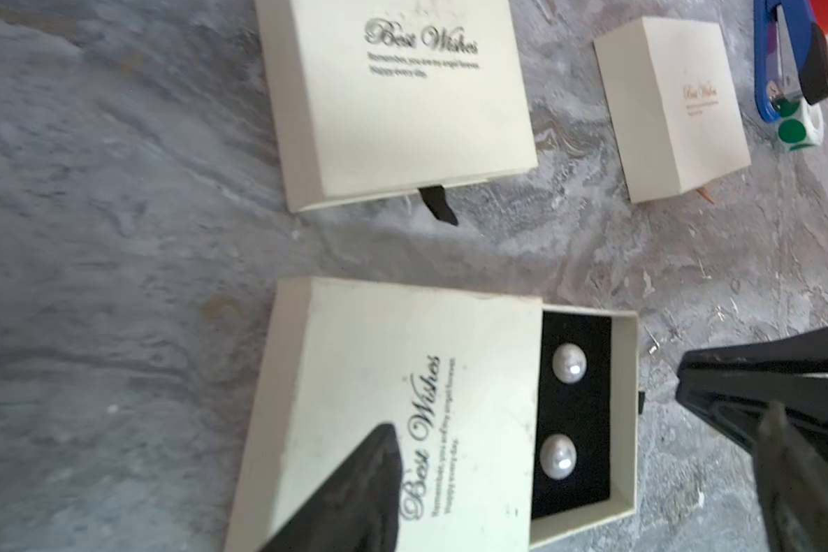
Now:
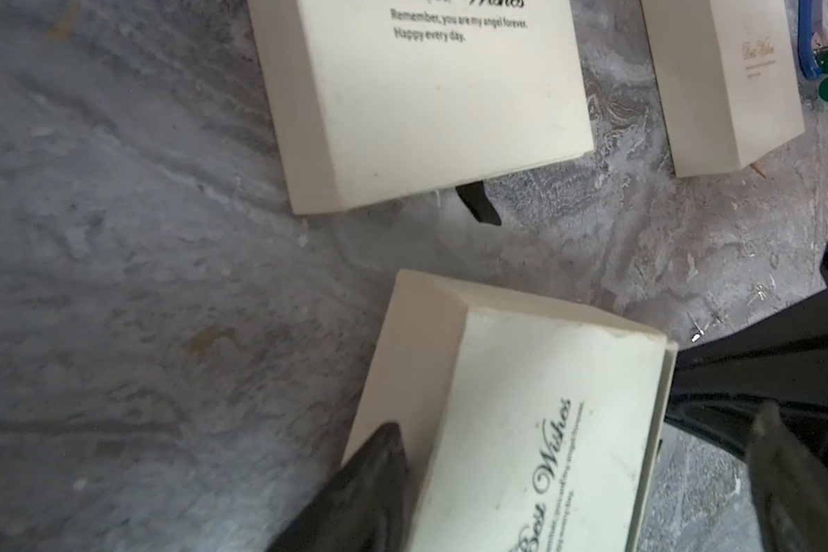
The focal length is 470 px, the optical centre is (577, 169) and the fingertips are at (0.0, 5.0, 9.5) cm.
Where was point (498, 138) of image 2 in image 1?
[453, 152]
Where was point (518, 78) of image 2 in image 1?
[471, 106]
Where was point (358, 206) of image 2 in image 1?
[337, 201]
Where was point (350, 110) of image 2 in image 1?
[333, 124]
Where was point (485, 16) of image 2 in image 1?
[445, 59]
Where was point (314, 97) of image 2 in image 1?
[307, 114]
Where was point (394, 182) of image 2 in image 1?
[365, 179]
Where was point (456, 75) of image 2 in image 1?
[419, 102]
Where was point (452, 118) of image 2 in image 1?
[415, 134]
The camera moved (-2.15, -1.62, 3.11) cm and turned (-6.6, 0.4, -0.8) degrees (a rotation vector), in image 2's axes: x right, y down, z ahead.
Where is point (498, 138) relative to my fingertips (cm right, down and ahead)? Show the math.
Match in image 1: (453, 152)
Lens distortion: small
With the camera's turn undone = (453, 152) rotated by (6.6, -0.4, 0.8) degrees = (449, 95)
Parallax in x = 449 - 498 = -49 px
Pixels from centre = 449 - 577 = -128 px
Depth = (focal length · move right - pixels from centre · move ahead) / parallax = (470 · (-2.15) - (-128) · 3.11) / (-49) = (-1010.5 - (-398.08)) / (-49) = -612.42 / (-49) = 12.5 cm
Right of the camera = (x - centre x) · depth / focal length = (498 - 577) · 12.5 / 470 = -2.1 cm
Down from the camera = (y - centre y) · depth / focal length = (138 - 169) · 12.5 / 470 = -0.8 cm
Offset = (right, down, depth) - fingertips = (-2.1, -0.8, 12.5) - (0.0, 5.0, 9.5) = (-2.1, -5.8, 3.0) cm
Would the fingertips close on that exact spot? no
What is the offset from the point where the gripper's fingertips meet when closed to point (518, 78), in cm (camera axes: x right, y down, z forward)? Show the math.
Match in image 1: (471, 106)
Lens distortion: small
With the camera's turn undone = (471, 106) rotated by (6.6, -0.4, 0.8) degrees = (466, 48)
Parallax in x = 466 - 518 = -52 px
Pixels from centre = 466 - 577 = -111 px
Depth = (focal length · move right - pixels from centre · move ahead) / parallax = (470 · (-2.15) - (-111) · 3.11) / (-52) = (-1010.5 - (-345.21)) / (-52) = -665.29 / (-52) = 12.8 cm
Right of the camera ≈ -1.6 cm
Down from the camera ≈ -2.3 cm
Offset = (right, down, depth) - fingertips = (-1.6, -2.3, 12.8) - (0.0, 5.0, 9.5) = (-1.6, -7.3, 3.3) cm
Would the fingertips close on that exact spot? no
